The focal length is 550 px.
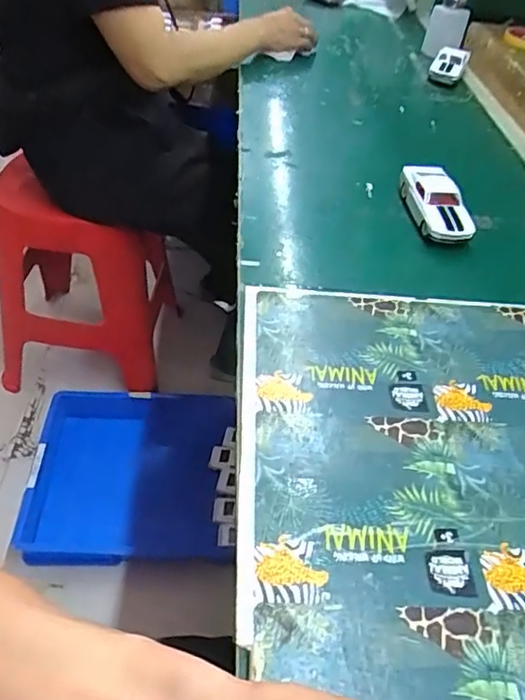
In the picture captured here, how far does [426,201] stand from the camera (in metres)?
0.592

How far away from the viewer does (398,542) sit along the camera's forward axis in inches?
13.98

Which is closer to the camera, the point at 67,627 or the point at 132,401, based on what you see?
the point at 67,627

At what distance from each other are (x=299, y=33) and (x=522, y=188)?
493mm

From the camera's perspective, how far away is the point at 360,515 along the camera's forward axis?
1.193 ft

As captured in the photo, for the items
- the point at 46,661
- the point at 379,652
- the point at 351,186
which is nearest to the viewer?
the point at 46,661

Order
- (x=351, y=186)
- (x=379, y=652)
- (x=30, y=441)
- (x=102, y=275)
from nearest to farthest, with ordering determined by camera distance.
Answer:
1. (x=379, y=652)
2. (x=351, y=186)
3. (x=102, y=275)
4. (x=30, y=441)

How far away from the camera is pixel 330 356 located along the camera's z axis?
0.462 metres

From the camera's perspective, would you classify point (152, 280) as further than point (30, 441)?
Yes

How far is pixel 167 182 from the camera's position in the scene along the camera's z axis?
1018 millimetres

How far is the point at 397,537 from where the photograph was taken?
0.357 metres

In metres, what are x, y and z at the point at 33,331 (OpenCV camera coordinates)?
(-0.508, -0.041, 1.221)

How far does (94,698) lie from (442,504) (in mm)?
242

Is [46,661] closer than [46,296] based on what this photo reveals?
Yes

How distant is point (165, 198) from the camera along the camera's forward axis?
3.369 ft

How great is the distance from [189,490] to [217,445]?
116 millimetres

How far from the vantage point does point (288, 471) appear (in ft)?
1.263

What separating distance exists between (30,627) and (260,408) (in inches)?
8.38

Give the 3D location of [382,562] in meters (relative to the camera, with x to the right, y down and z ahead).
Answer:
(0.075, 0.133, 0.345)

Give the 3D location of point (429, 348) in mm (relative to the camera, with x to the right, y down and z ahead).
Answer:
(146, -1, 480)

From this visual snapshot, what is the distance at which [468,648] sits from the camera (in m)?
0.313

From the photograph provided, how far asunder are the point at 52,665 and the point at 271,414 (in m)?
0.220

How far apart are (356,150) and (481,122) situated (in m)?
0.240
